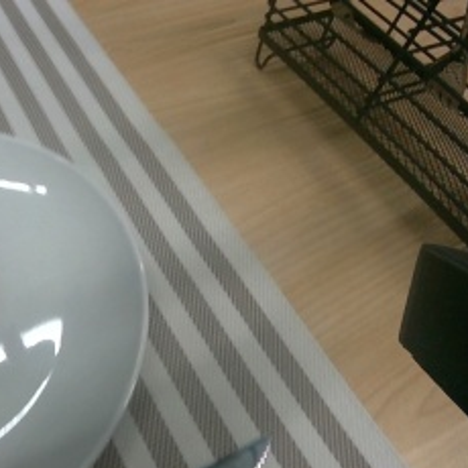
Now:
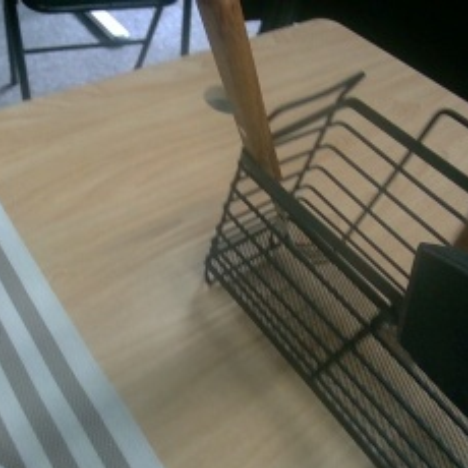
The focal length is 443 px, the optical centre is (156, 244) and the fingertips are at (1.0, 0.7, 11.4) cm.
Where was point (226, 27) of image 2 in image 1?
out of view
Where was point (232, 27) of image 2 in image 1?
out of view
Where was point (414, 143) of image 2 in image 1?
out of view
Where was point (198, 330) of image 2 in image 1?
[247, 101]
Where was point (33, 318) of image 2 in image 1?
[92, 76]
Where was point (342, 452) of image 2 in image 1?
[380, 200]
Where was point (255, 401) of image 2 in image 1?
[297, 157]
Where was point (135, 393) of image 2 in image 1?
[185, 138]
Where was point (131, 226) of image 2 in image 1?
[185, 20]
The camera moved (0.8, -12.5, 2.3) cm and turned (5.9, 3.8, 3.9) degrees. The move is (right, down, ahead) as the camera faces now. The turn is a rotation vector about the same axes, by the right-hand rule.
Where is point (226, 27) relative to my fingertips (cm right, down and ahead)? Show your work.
Same point in image 1: out of view, so can't triangulate
Depth ≈ 15.0 cm
Right of the camera = (x - centre x) * depth / focal length = (226 - 156) * 15.0 / 443 = 2.4 cm
Down from the camera = (y - centre y) * depth / focal length = (27 - 244) * 15.0 / 443 = -7.3 cm
Offset = (right, down, depth) - fingertips = (2.4, -7.3, 15.0) - (1.0, 0.7, 11.4) = (1.4, -8.0, 3.6) cm
Is that point where the fingertips would close? no
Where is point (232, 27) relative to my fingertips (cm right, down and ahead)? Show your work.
Same point in image 1: out of view, so can't triangulate
Depth ≈ 15.1 cm
Right of the camera = (x - centre x) * depth / focal length = (232 - 156) * 15.1 / 443 = 2.6 cm
Down from the camera = (y - centre y) * depth / focal length = (27 - 244) * 15.1 / 443 = -7.4 cm
Offset = (right, down, depth) - fingertips = (2.6, -7.4, 15.1) - (1.0, 0.7, 11.4) = (1.6, -8.1, 3.7) cm
Is that point where the fingertips would close? no
